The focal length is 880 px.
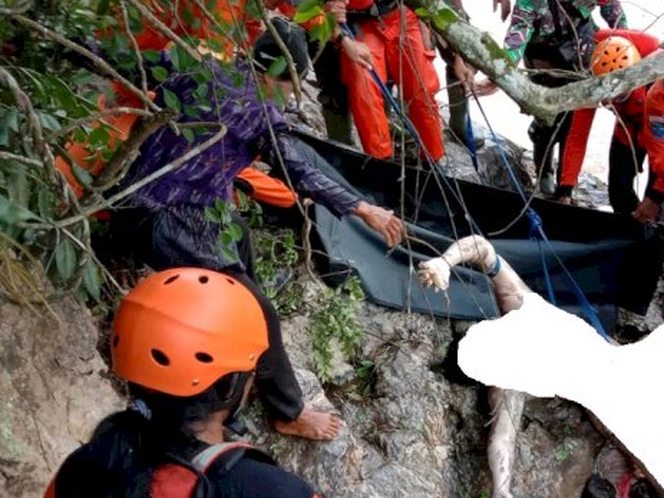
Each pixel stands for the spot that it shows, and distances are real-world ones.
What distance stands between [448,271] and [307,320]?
2.35 feet

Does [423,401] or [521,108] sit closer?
[521,108]

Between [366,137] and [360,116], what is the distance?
0.39ft

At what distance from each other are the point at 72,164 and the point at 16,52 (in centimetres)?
54

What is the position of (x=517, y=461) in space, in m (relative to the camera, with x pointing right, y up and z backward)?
(0.92, -1.06, -4.29)

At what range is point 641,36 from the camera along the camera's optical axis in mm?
5350

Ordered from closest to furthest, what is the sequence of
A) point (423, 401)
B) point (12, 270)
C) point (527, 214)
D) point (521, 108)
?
point (521, 108), point (12, 270), point (423, 401), point (527, 214)

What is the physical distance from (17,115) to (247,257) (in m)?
1.57

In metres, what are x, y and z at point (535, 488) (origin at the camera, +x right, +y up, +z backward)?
(1.01, -1.19, -4.25)

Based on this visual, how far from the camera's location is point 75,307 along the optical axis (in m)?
3.58

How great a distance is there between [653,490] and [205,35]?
3.53 m

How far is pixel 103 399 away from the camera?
136 inches

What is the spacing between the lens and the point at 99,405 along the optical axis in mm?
3437

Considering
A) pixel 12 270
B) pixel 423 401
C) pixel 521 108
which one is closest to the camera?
pixel 521 108

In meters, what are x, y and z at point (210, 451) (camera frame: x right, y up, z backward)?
(-0.27, -0.45, -1.98)

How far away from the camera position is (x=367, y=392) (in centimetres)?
418

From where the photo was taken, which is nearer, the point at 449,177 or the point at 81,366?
the point at 81,366

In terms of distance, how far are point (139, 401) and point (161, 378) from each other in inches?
4.5

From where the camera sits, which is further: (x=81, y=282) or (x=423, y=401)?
(x=423, y=401)

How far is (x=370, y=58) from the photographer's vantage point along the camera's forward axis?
4993mm

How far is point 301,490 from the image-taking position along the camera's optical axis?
195 centimetres

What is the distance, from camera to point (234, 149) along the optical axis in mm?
3400

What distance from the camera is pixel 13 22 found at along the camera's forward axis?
274 cm
